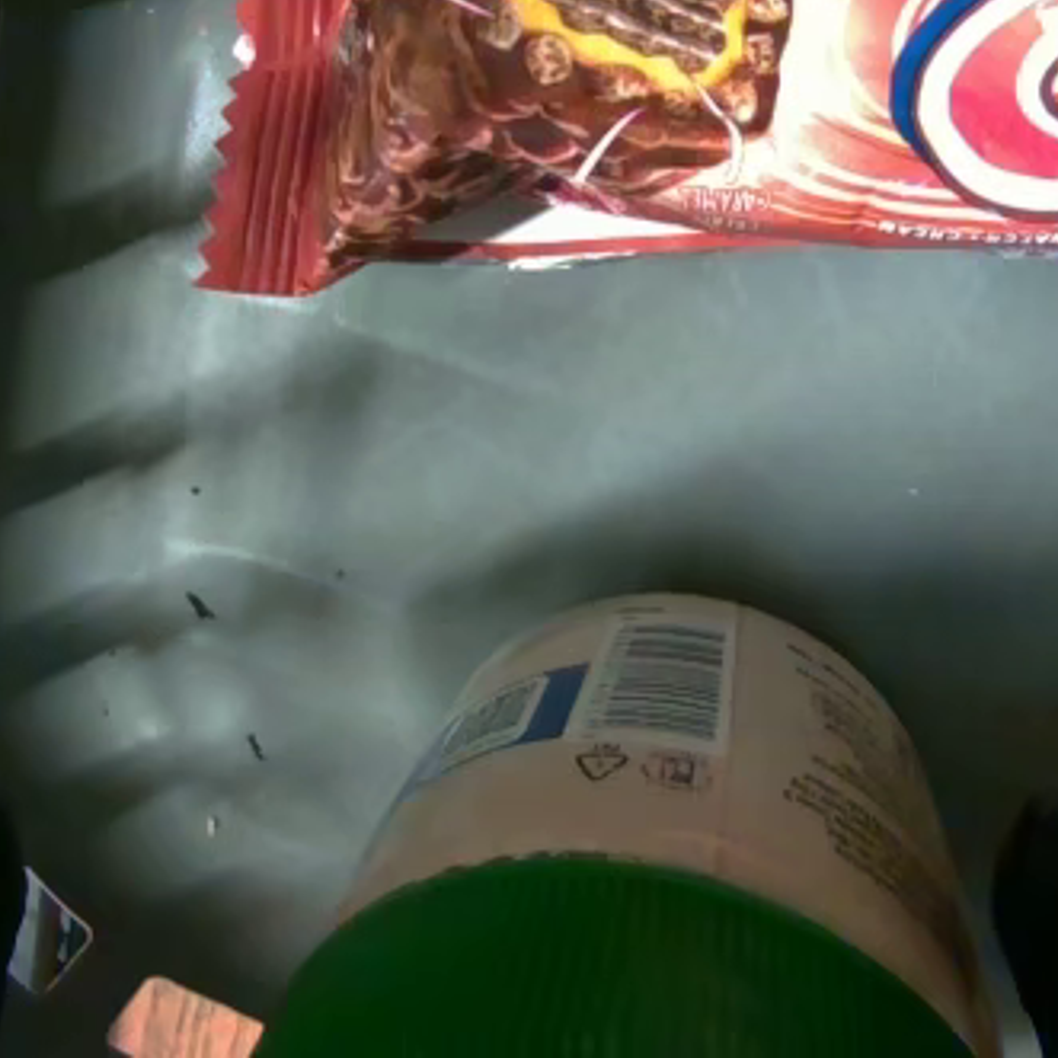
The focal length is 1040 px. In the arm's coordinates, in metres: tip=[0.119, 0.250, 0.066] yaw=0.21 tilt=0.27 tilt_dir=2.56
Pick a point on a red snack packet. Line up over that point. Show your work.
Red snack packet: at (909, 78)
Spot straight below the gripper: (488, 849)
Offset right in the image ≈ 0.034 m
Offset up in the image ≈ 0.069 m
Image right, in the arm's axes = (cos(yaw), sin(yaw)) = (cos(0.21), sin(0.21)) = (0.978, 0.208)
Image up, in the arm's axes = (-sin(yaw), cos(yaw)) = (-0.208, 0.978)
Move = offset right × image right + offset up × image up = 0.034 × (0.978, 0.208) + 0.069 × (-0.208, 0.978) = (0.019, 0.075) m
New position = tip + move = (0.119, 0.250) + (0.019, 0.075) = (0.138, 0.325) m
Distance to move = √(0.019² + 0.075²) = 0.077 m
Lined up before the move (within 0.02 m)? 0.077 ≥ 0.02, so no
